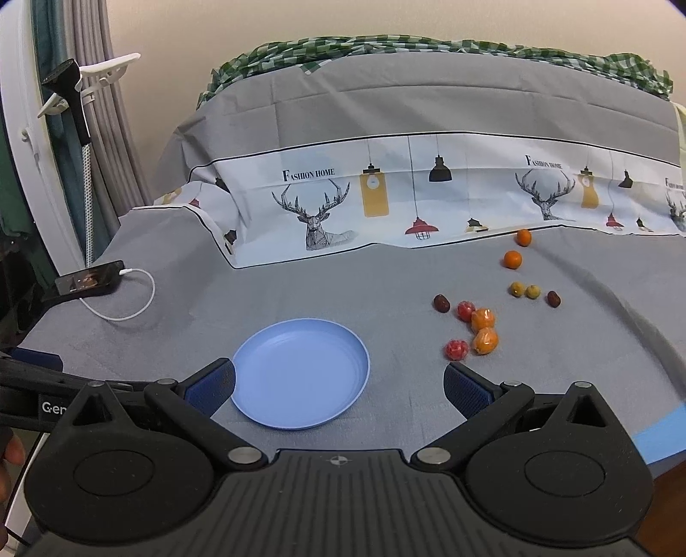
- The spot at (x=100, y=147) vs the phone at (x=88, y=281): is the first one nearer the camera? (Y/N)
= N
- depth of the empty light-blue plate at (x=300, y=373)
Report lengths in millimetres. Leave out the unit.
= 440
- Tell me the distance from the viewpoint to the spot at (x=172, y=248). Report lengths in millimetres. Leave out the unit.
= 528
